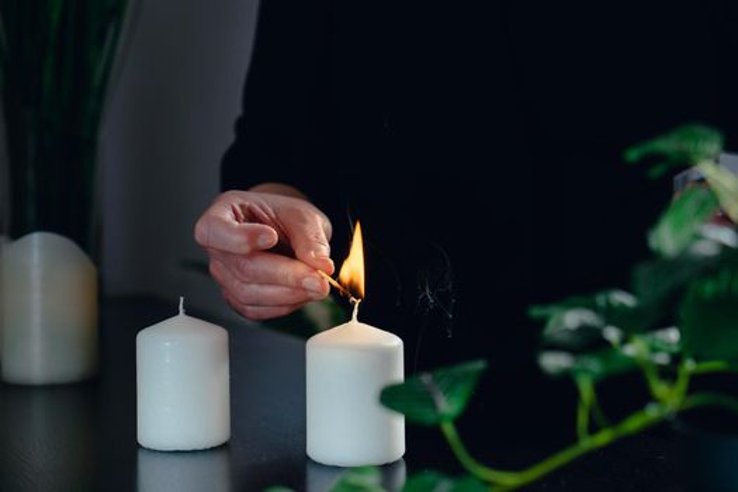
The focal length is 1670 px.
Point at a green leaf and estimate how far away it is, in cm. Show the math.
Position in the image: (588, 318)
Endpoints: (544, 326), (641, 309)
Span in pixels = √((641 − 544)² + (326 − 309)²) = 98 px
Real span ≈ 4.8 cm
Distance from the camera = focal length × real span ÷ span in pixels = 1670 × 4.8 ÷ 98 = 81.8 cm
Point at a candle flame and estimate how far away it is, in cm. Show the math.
Position in the image: (354, 266)
Endpoints: (353, 295), (357, 221)
Span in pixels = √((357 − 353)² + (295 − 221)²) = 74 px
Real span ≈ 5.4 cm
Distance from the camera = focal length × real span ÷ span in pixels = 1670 × 5.4 ÷ 74 = 121.9 cm
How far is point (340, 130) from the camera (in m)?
1.774
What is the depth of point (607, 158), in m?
1.514
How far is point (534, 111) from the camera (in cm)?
158.4
